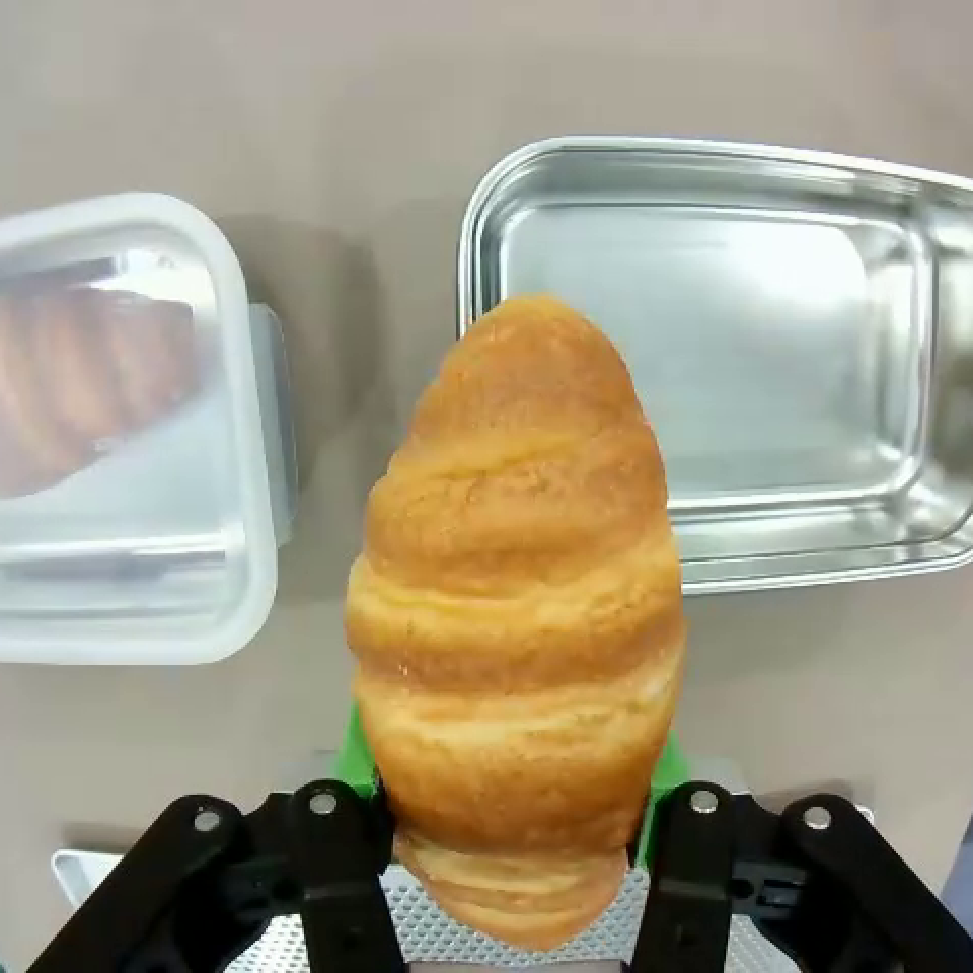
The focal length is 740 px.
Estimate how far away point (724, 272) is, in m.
0.236
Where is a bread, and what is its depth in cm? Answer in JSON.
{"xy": [515, 609], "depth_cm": 10.0}
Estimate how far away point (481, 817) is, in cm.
10.2
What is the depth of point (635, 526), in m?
0.104
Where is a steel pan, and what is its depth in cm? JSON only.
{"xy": [767, 343], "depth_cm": 24.4}
